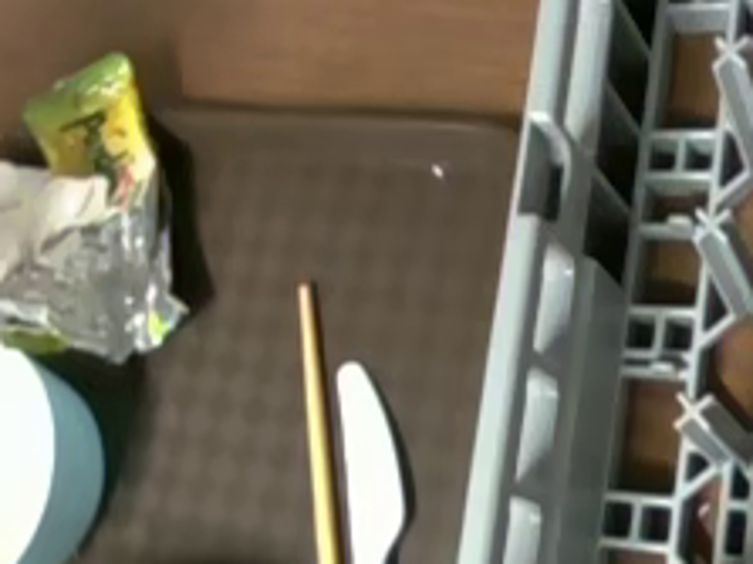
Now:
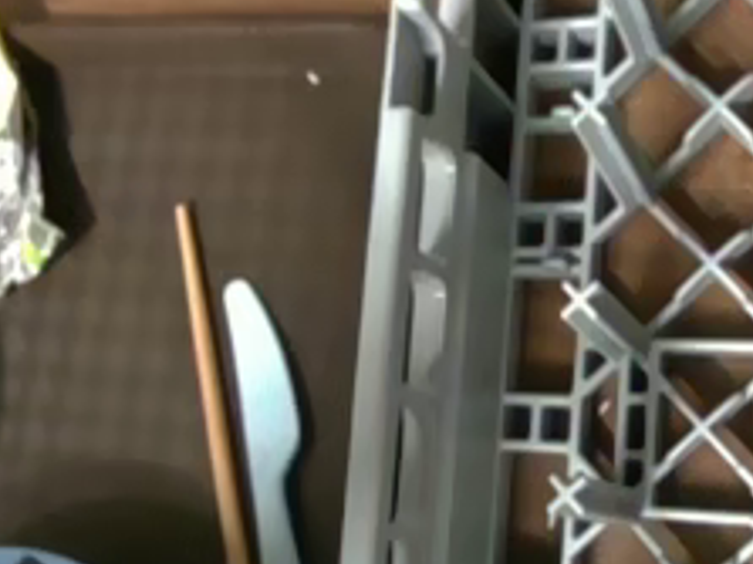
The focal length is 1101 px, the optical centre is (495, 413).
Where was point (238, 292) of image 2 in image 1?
[351, 373]
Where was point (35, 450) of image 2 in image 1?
[147, 512]
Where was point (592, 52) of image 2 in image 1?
[709, 163]
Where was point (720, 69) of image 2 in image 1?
out of view
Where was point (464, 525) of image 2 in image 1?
out of view
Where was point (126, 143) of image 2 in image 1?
[253, 224]
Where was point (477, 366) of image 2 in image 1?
[582, 462]
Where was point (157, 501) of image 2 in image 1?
out of view
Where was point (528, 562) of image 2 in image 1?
out of view
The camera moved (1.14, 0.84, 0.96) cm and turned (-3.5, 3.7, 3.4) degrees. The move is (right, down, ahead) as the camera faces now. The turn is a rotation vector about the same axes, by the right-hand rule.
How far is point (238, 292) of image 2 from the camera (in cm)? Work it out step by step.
Same point in image 1: (351, 373)
Lens distortion: small
With the camera's turn undone = (351, 373) rotated by (3.5, -3.7, -3.4) degrees = (273, 316)
Parallax in x = 273 - 238 = 35 px
Pixels from centre = 273 - 495 = -222 px
Depth = (focal length * move right - pixels from centre * move ahead) / parallax = (1101 * 1.14 - (-222) * 0.96) / 35 = (1255.14 - (-213.12)) / 35 = 1468.26 / 35 = 42.0 cm
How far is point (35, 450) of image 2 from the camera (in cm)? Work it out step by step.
Same point in image 1: (147, 512)
Lens distortion: small
With the camera's turn undone = (147, 512) rotated by (3.5, -3.7, -3.4) degrees = (73, 469)
Parallax in x = 73 - 35 = 38 px
Pixels from centre = 73 - 495 = -422 px
Depth = (focal length * move right - pixels from centre * move ahead) / parallax = (1101 * 1.14 - (-422) * 0.96) / 38 = (1255.14 - (-405.12)) / 38 = 1660.26 / 38 = 43.7 cm
